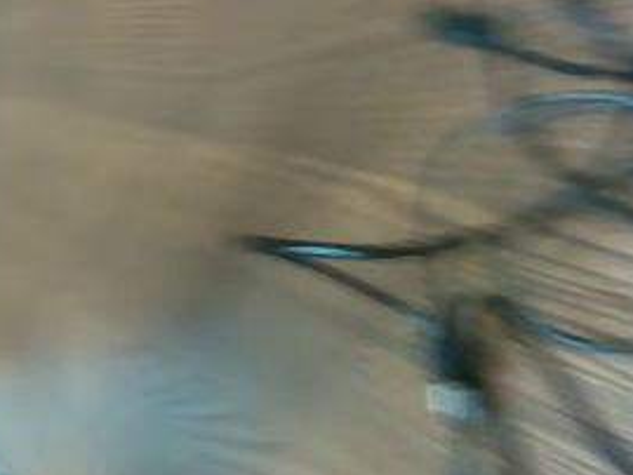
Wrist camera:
Question: Which object, the spot at pixel x=410, y=379 or the spot at pixel x=278, y=121, has more distance to the camera?
Answer: The spot at pixel x=278, y=121.

Question: From the camera, how far is the spot at pixel x=330, y=252?
Answer: About 41.5 cm.

Question: Who is nearer to the camera, the spot at pixel x=509, y=368 or the spot at pixel x=342, y=38?
Answer: The spot at pixel x=509, y=368.

Question: quick q: the spot at pixel x=90, y=55 under 30 cm from the cam?
Answer: Nope.

Question: Give me the direct distance from the spot at pixel x=342, y=38 to the spot at pixel x=410, y=379.
Answer: About 18.1 cm.

